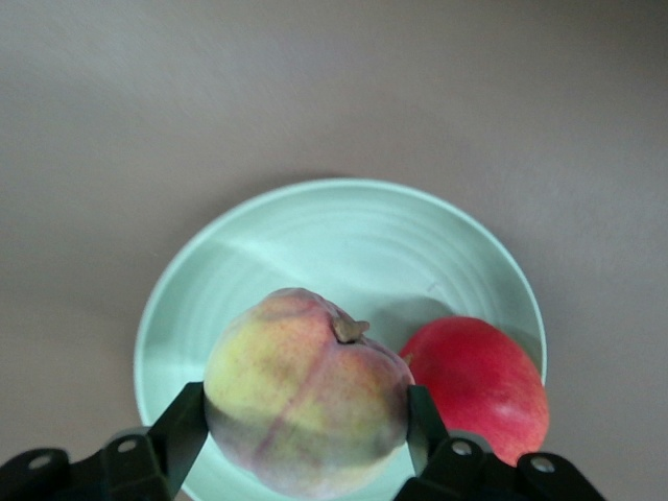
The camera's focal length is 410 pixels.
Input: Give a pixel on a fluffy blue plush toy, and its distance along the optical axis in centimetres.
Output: I don't see any fluffy blue plush toy in this image.
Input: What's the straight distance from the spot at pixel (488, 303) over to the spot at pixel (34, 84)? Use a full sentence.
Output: The 3D distance between the spot at pixel (488, 303) and the spot at pixel (34, 84) comes to 27.2 cm.
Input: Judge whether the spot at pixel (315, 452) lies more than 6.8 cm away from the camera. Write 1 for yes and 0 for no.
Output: 1
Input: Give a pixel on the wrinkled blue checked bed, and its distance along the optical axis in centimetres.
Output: I can't see the wrinkled blue checked bed here.
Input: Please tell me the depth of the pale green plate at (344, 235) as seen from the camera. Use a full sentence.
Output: The camera depth at the pale green plate at (344, 235) is 22.5 cm.
